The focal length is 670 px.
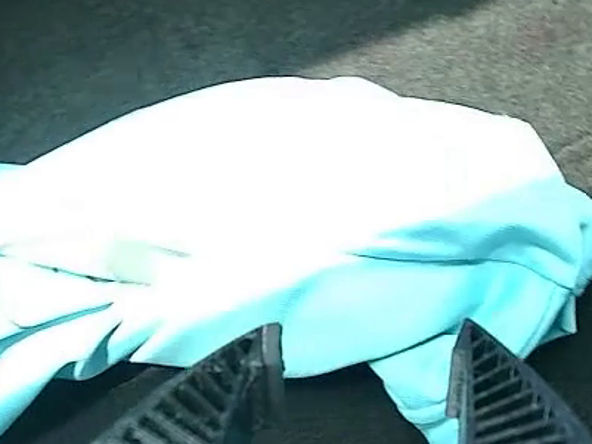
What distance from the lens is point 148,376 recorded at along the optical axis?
1.007 ft

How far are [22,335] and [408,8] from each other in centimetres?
22.7

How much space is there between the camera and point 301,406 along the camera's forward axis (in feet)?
0.981

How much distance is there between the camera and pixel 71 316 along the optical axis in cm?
28.9

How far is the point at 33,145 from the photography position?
0.330 m

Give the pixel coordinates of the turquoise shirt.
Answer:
(321, 205)

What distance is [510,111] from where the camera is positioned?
309 millimetres

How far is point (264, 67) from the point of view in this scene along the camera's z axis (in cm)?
32.2

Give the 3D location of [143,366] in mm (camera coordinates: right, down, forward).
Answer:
(-69, 66, 307)

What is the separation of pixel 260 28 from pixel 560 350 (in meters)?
0.205

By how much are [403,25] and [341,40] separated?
0.099 feet

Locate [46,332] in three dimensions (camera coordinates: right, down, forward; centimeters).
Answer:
(-10.4, 4.7, 28.8)

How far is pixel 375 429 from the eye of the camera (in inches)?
11.64

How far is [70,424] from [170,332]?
0.076 meters

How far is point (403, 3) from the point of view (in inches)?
12.62
